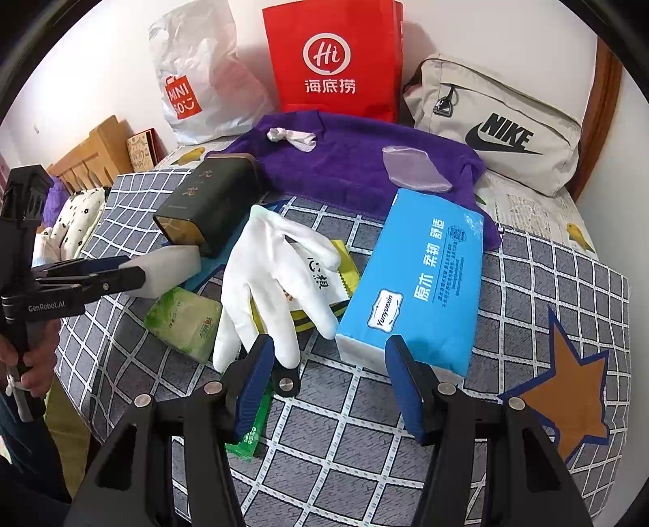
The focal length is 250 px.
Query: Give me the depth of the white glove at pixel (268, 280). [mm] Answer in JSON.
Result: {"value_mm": 173}
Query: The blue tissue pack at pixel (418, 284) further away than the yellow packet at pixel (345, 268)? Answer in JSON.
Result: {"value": false}
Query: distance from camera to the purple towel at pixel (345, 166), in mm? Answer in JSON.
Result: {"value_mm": 327}
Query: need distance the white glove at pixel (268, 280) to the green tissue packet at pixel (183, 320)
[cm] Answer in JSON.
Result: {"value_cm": 8.6}
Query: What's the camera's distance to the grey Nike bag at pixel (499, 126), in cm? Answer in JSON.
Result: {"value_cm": 27.5}
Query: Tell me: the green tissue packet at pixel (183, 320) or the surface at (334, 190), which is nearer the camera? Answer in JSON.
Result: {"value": "green tissue packet at pixel (183, 320)"}
